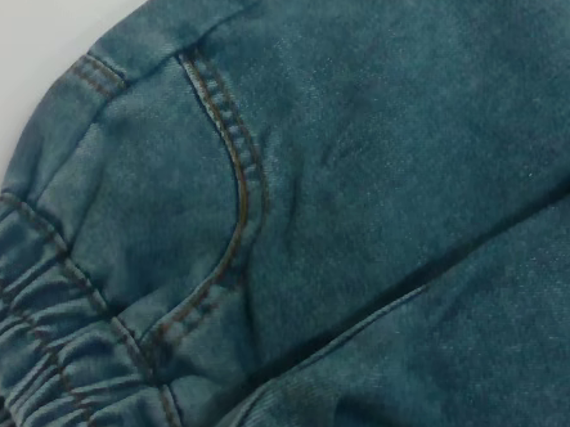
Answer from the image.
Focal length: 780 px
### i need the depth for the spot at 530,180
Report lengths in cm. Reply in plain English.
Measured from the camera, the spot at 530,180 is 27.7 centimetres away.

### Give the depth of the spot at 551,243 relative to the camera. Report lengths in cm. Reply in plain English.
The spot at 551,243 appears at a camera distance of 26.2 centimetres.

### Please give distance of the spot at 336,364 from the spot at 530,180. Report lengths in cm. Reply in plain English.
Taking depth into account, the spot at 336,364 and the spot at 530,180 are 9.5 centimetres apart.

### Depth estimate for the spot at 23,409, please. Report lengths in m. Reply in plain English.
The z-distance from the camera to the spot at 23,409 is 0.226 metres.

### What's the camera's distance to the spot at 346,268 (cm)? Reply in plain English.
The estimated depth of the spot at 346,268 from the camera is 26.2 centimetres.

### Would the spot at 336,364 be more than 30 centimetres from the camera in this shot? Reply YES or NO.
NO

